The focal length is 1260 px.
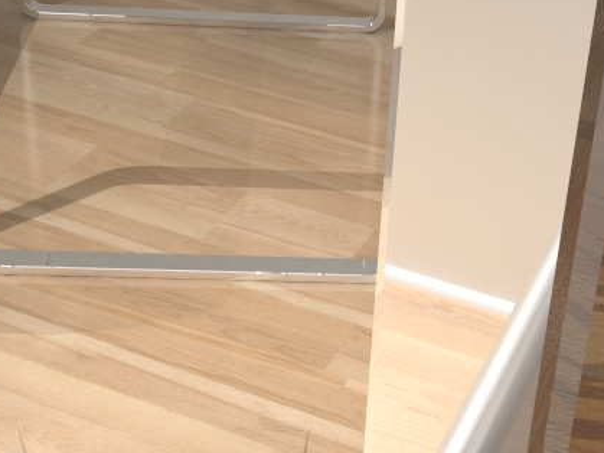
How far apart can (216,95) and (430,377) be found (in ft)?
4.22

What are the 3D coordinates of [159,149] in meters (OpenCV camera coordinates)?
(-0.15, -0.08, 1.37)

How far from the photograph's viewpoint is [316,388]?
1.07m

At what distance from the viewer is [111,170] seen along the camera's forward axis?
1.34m

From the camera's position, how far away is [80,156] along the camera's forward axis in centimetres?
136

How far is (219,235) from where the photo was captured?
4.09 ft

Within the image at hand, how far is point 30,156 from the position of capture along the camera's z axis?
135 centimetres

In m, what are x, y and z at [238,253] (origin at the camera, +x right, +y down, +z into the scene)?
(-0.06, 0.02, 1.22)

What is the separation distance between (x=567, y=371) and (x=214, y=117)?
124 cm

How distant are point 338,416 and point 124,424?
0.55ft

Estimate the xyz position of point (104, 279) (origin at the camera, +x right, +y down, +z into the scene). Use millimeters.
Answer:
(-178, 45, 1187)

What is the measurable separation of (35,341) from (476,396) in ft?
3.13

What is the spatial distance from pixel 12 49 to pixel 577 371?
141 cm

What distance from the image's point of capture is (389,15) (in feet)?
5.46

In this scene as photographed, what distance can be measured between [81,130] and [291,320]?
0.39 meters

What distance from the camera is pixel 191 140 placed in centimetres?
139

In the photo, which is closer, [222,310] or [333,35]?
[222,310]

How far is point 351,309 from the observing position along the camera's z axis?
116 cm

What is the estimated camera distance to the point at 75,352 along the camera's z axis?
111cm
